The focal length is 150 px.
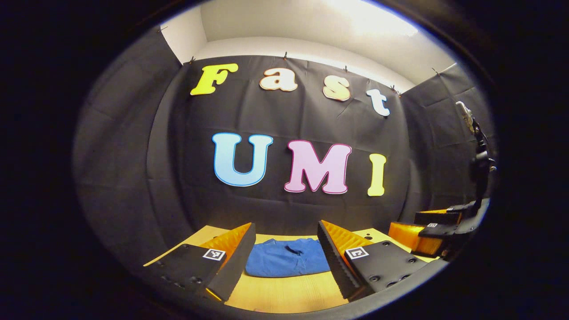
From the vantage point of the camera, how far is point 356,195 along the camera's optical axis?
47.6 centimetres

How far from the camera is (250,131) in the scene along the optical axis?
0.430 metres

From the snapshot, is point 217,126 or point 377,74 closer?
point 217,126

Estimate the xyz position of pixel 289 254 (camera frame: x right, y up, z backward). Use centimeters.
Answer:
(2.1, -35.1, -38.5)

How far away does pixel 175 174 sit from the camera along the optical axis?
37.8cm

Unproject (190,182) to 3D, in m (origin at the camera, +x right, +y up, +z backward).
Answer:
(-0.306, -0.076, -0.391)

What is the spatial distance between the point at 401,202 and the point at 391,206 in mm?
67

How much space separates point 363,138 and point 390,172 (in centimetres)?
21.7

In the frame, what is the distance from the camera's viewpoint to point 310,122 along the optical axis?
46.2cm

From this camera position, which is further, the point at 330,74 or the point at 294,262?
the point at 330,74

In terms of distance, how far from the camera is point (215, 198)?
408 millimetres

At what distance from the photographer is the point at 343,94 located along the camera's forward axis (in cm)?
50.7

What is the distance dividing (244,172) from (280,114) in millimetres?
245

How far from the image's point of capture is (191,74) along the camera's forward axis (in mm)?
406

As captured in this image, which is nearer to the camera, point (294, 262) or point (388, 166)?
point (294, 262)

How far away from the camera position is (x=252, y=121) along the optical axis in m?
0.432

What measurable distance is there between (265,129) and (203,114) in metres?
0.226

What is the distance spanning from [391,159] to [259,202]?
22.90 inches

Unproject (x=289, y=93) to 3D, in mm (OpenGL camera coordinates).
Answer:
(21, 293, -470)

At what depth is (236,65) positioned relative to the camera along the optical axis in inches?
17.74

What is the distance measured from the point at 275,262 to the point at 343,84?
85.5cm
